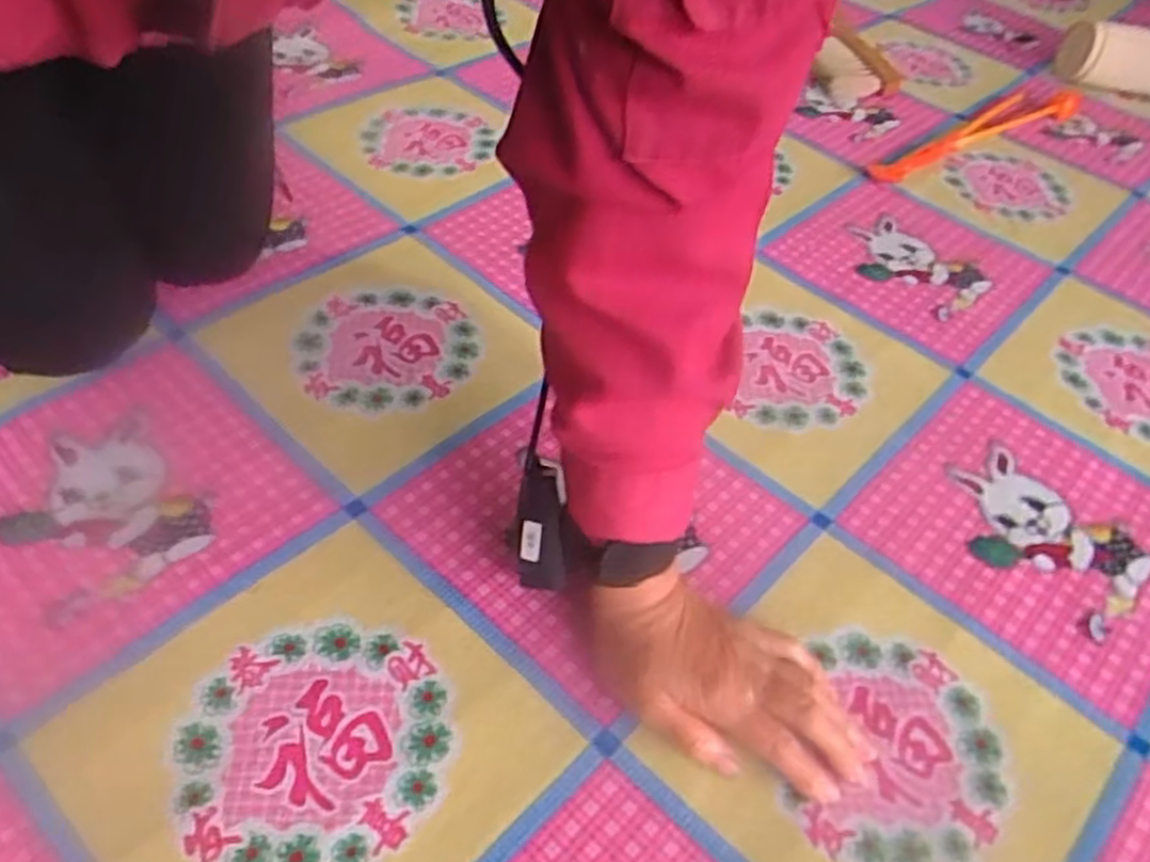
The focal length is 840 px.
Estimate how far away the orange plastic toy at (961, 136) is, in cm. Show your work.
Endpoints: (865, 170), (1078, 92)
Real size ≈ 24.8 cm
Apparent size = √((1078 - 865)² + (170 - 92)²) = 227 px
Distance = focal length · real size / apparent size = 840 · 24.8 / 227 = 91.8 cm
